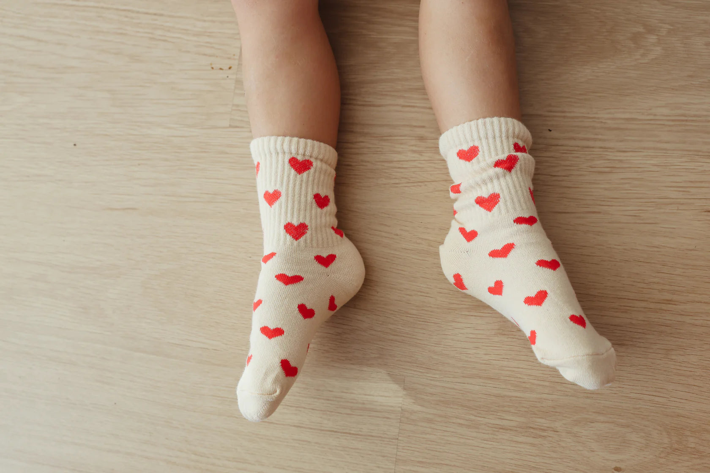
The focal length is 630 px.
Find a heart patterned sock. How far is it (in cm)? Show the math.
Position in the image: (294, 266)
Opposite edges: (266, 417), (309, 140)
Size in pixels = sqrt((309 - 266)**2 + (417 - 140)**2) = 280 px
True size ~ 18.0 cm
Depth = focal length * true size / size in pixels = 630 * 18.0 / 280 = 40.5 cm
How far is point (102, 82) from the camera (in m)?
0.489
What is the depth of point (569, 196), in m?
0.436
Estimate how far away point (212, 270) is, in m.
0.448
